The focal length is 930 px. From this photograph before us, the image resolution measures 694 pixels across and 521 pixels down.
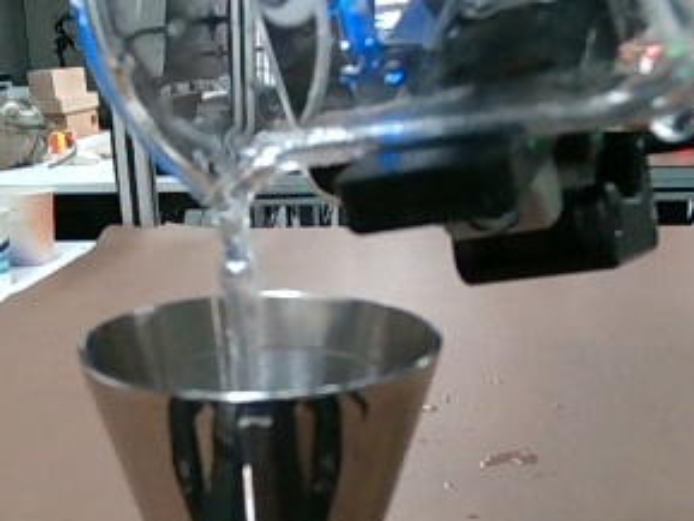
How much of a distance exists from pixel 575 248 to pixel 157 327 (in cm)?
13.7

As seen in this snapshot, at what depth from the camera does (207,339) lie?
0.141 m

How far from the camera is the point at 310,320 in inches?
5.59

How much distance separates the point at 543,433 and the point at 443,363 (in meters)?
0.145

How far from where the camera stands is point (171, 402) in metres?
0.105

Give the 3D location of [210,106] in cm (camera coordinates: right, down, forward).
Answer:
(-2.1, -2.3, 14.5)

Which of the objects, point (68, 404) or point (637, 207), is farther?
point (68, 404)

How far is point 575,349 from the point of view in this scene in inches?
28.24

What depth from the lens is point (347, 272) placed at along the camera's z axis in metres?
0.983

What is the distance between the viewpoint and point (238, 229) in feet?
0.472

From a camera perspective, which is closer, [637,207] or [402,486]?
[637,207]

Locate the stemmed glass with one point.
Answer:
[262,466]

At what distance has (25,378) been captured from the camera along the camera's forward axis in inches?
26.87

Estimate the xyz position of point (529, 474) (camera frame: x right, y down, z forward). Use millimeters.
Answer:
(100, 118, 505)

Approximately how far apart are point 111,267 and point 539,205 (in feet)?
2.929

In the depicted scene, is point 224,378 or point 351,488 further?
point 224,378

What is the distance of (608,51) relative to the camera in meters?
0.150

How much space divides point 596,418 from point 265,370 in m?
0.479
